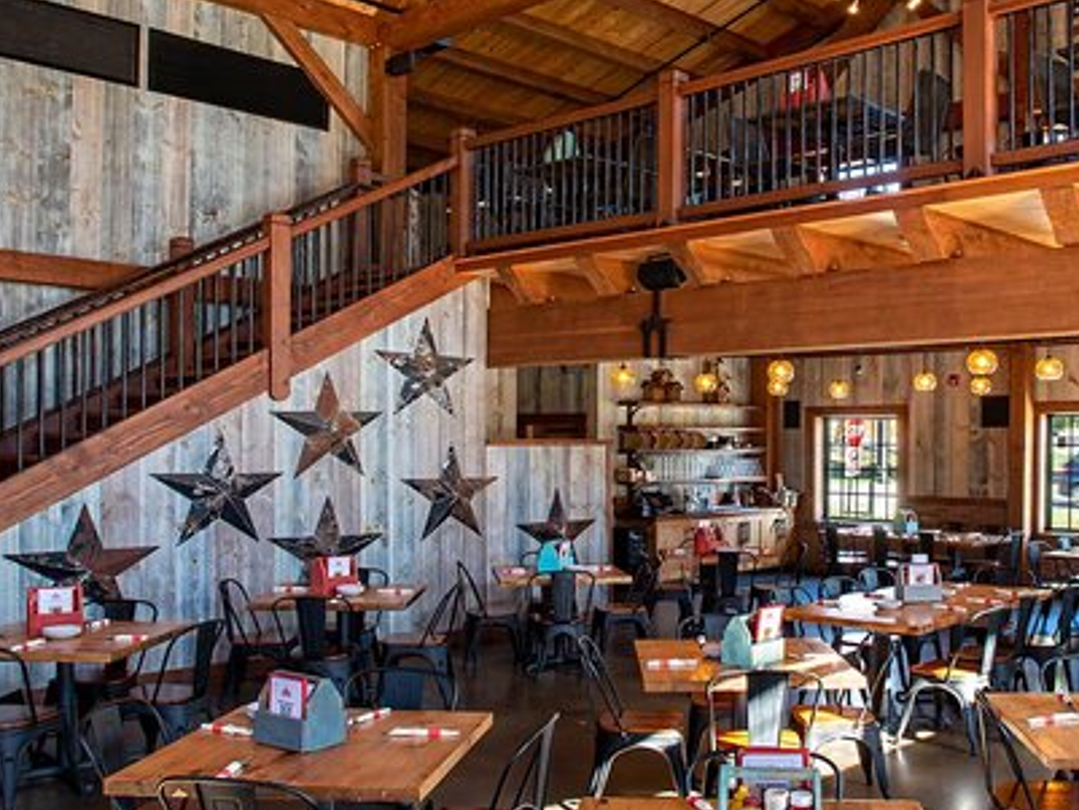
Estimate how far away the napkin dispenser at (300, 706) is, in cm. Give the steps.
Edge pixels: (251, 712), (348, 712)
True span ≈ 35.2 cm
Span in pixels = 348 - 251 = 97 px
Focal length ≈ 1270 px
Depth = focal length * true span / span in pixels = 1270 * 35.2 / 97 = 460.9 cm
